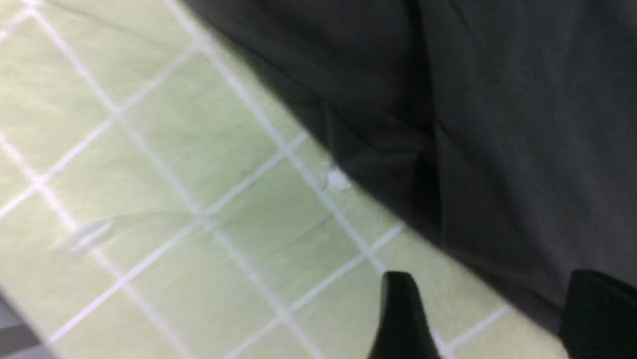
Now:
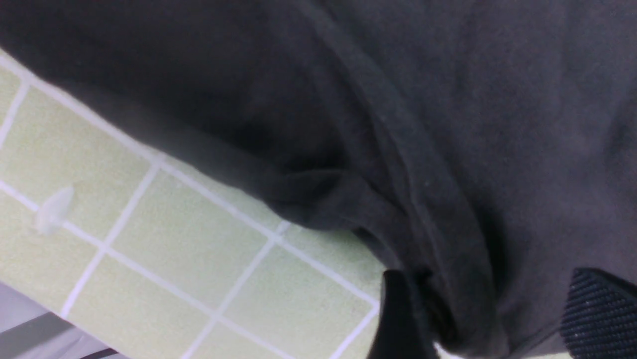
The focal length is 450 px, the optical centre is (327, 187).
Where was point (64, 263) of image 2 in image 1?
[88, 293]
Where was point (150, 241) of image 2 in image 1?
[176, 295]
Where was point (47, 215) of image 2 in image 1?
[90, 246]
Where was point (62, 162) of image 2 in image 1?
[125, 203]
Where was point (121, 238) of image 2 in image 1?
[151, 285]
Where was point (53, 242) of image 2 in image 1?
[85, 271]
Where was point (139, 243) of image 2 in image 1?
[166, 294]
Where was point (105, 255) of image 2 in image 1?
[130, 297]
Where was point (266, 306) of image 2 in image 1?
out of view
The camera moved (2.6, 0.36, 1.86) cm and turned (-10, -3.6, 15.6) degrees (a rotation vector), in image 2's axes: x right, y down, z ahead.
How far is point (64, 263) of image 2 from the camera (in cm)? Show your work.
Match in image 1: (88, 293)
Lens distortion: small
With the camera's turn undone = (88, 293) rotated by (10, 3.6, -15.6) degrees = (155, 264)
Parallax in x = 155 - 64 = 91 px
Pixels from centre = 155 - 327 = -172 px
Depth = (focal length * move right - pixels from centre * move ahead) / parallax = (450 * 2.6 - (-172) * 1.86) / 91 = (1170 - (-319.92)) / 91 = 1489.92 / 91 = 16.4 cm
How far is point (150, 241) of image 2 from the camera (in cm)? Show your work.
Match in image 1: (176, 295)
Lens distortion: small
With the camera's turn undone = (176, 295) rotated by (10, 3.6, -15.6) degrees = (233, 245)
Parallax in x = 233 - 150 = 83 px
Pixels from centre = 233 - 327 = -94 px
Depth = (focal length * move right - pixels from centre * move ahead) / parallax = (450 * 2.6 - (-94) * 1.86) / 83 = (1170 - (-174.84)) / 83 = 1344.84 / 83 = 16.2 cm
